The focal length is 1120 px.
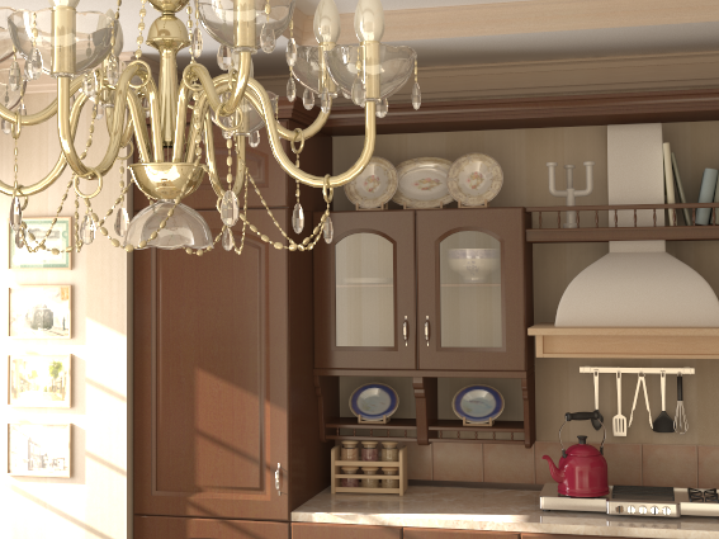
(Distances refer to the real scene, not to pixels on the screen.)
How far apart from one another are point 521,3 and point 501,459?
1.77 m

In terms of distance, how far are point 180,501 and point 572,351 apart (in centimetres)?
151

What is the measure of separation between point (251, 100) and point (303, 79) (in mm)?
75

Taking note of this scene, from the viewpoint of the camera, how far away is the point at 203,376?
4115 mm

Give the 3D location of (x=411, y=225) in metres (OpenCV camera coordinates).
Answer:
(0.20, -0.17, 4.22)

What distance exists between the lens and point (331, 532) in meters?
3.99

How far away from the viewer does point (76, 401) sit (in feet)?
13.8

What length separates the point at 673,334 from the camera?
12.6ft

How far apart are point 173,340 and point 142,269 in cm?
29

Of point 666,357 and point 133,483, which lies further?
point 133,483

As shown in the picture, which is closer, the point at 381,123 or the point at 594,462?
the point at 594,462

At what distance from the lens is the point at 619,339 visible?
12.9ft

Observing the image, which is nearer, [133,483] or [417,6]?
[417,6]

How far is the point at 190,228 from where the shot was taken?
1215mm

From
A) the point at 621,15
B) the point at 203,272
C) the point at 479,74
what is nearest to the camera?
the point at 621,15

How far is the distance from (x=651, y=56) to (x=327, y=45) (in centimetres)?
321

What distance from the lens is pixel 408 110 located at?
13.8 ft

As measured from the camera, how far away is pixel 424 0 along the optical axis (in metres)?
3.78

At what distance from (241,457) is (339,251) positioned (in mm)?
847

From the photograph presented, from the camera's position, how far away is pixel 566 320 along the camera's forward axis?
402 cm

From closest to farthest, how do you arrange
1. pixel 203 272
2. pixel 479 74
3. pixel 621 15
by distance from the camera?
pixel 621 15
pixel 203 272
pixel 479 74

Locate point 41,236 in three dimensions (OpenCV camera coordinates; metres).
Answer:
(-1.20, -0.13, 4.23)

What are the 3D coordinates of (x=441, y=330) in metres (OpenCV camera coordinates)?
(0.31, 0.23, 4.20)
